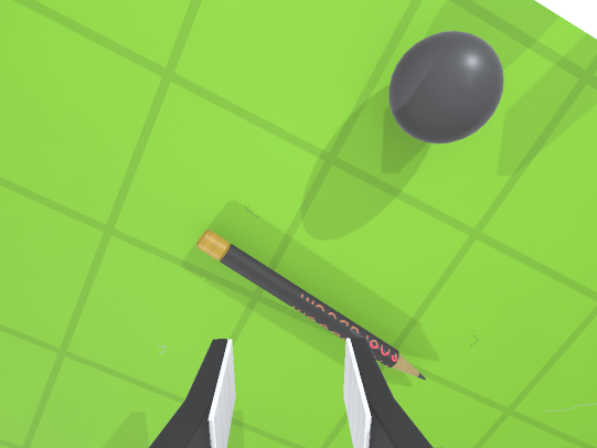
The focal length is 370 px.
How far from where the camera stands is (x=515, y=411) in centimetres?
15.9

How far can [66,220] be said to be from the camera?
0.130 metres

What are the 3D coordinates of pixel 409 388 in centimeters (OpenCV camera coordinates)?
(4.5, 6.7, 15.5)

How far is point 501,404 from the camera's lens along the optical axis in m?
0.158

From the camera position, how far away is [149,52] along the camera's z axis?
0.373ft

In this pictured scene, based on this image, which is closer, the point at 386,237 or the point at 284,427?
the point at 386,237

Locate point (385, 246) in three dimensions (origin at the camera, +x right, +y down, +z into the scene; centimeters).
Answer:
(3.1, 0.8, 13.5)

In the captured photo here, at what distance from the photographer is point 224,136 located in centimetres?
12.2

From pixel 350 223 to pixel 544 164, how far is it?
0.067 metres

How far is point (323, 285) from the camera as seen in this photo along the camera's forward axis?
0.140 metres

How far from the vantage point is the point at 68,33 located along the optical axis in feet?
0.366

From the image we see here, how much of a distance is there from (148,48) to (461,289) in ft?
0.444

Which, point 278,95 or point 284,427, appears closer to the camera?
point 278,95

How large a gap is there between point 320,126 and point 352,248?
45mm

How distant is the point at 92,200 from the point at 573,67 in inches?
6.37

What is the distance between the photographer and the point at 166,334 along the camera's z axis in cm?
14.6
